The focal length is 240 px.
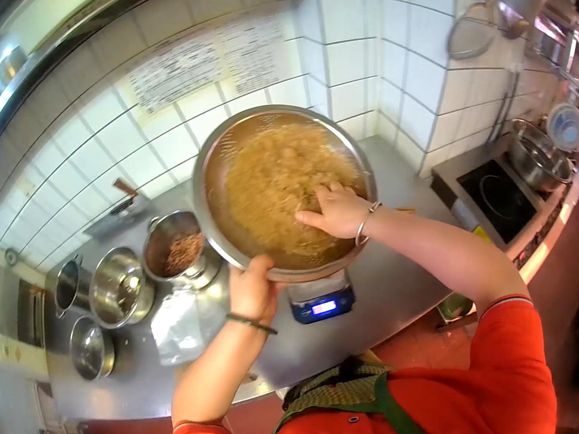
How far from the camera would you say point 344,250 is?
0.349 m

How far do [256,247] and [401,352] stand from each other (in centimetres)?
129.8

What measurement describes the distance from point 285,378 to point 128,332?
1.722ft

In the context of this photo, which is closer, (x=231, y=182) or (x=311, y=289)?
(x=231, y=182)

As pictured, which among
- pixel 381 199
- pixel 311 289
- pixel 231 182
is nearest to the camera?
pixel 231 182

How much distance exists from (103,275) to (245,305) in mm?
745

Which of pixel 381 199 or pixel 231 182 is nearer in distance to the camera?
pixel 231 182

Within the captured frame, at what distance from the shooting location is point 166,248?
68.2 cm

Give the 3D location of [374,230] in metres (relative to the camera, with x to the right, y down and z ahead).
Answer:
(0.105, 0.017, 0.286)

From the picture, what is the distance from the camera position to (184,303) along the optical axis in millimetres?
592

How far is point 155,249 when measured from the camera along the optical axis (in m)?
0.635

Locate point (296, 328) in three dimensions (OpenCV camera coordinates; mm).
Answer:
(16, 270, 538)

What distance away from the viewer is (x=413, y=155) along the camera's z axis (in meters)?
0.728

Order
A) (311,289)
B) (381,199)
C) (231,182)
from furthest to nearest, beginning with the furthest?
(381,199) → (311,289) → (231,182)

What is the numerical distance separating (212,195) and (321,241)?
0.186m

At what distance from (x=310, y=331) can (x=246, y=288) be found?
1.124 ft

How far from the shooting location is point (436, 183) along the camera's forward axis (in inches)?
30.79

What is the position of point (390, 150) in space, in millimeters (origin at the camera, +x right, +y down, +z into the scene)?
(373, -250, 816)

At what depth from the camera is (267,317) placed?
0.903ft

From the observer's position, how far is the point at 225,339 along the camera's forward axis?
25.2 cm

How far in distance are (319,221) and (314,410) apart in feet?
0.840

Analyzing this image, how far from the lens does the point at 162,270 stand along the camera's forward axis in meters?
0.654
